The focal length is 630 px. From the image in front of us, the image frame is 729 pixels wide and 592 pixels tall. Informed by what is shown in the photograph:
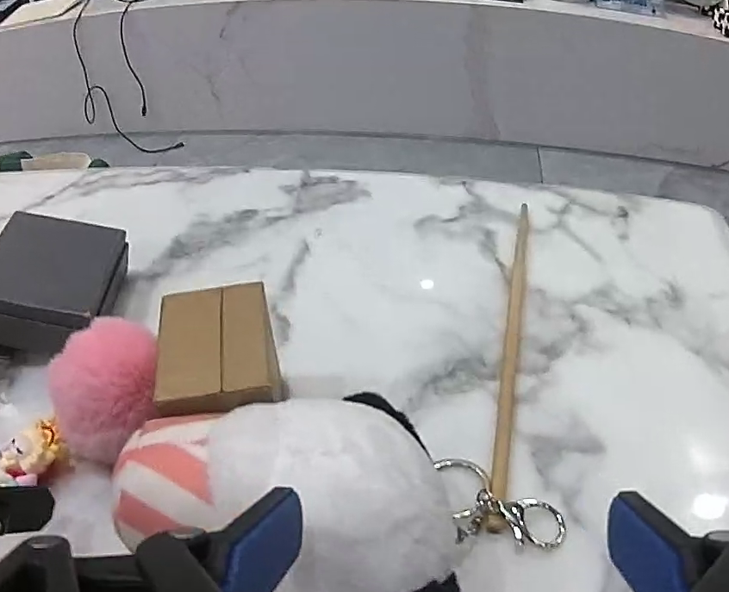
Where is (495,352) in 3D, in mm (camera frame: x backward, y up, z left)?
(-306, -27, -62)

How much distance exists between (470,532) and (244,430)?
0.10 metres

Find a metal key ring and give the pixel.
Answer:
(512, 518)

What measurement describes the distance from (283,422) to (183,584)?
11.6cm

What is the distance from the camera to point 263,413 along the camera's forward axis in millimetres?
198

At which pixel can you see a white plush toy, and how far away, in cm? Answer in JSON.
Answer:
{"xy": [331, 501], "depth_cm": 17.3}

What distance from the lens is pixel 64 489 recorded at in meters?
0.25

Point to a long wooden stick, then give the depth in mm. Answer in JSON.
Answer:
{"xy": [512, 354], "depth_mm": 299}

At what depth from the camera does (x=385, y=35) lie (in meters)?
1.20

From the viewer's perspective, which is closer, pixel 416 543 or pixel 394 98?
pixel 416 543

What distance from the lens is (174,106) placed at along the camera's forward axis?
4.450 ft

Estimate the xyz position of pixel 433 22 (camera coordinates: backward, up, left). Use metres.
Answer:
(-1.168, 0.529, -0.120)

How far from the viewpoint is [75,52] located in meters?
1.29

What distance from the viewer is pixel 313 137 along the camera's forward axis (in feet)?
4.43

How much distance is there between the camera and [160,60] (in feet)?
4.23

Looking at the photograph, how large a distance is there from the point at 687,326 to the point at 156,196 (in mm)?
345

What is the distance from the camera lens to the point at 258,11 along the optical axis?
119.8 cm

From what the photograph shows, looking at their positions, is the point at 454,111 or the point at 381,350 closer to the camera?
the point at 381,350

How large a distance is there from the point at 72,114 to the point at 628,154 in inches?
49.86

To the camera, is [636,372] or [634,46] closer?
[636,372]
